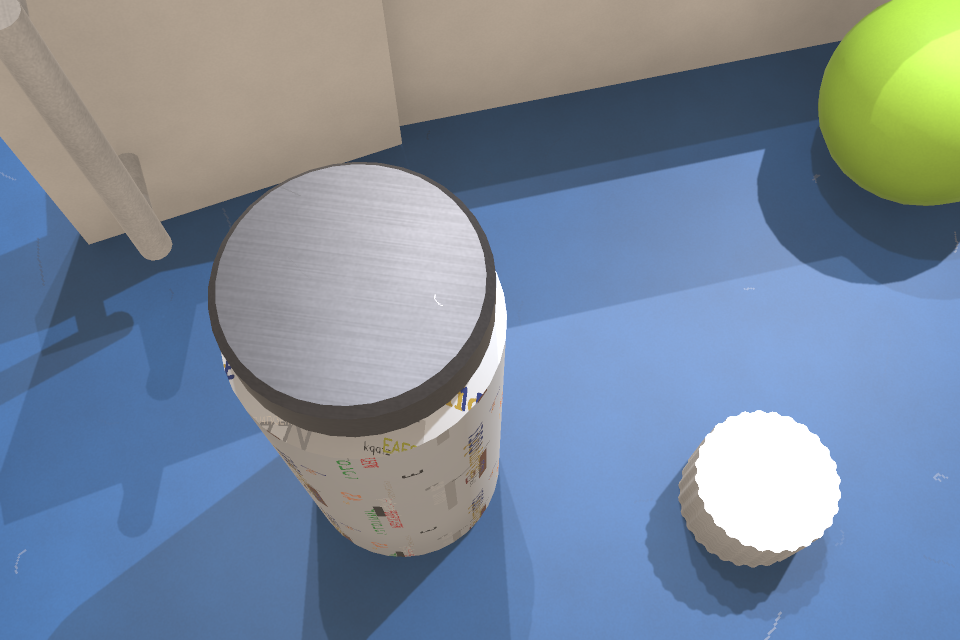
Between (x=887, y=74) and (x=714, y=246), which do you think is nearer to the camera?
(x=887, y=74)

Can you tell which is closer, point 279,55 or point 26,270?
point 279,55

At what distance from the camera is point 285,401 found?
0.546 ft

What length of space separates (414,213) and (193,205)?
0.186 meters

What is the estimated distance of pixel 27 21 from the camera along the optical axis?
8.14 inches

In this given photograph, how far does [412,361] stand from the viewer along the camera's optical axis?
16.9 centimetres

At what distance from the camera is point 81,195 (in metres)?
0.312

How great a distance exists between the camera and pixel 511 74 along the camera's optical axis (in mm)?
350

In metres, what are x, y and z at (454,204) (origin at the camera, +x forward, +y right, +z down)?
(0.183, -0.005, -0.024)

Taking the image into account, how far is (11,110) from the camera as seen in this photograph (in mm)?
268

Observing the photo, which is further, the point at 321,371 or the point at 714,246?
the point at 714,246

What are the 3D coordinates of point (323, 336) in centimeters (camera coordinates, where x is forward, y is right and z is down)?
(17.1, -3.0, 0.3)

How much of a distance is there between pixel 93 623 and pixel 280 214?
17.5cm

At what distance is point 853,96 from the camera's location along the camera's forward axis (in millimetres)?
307

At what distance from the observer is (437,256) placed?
0.178 meters

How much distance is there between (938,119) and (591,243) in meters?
0.123

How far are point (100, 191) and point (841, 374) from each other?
9.94 inches
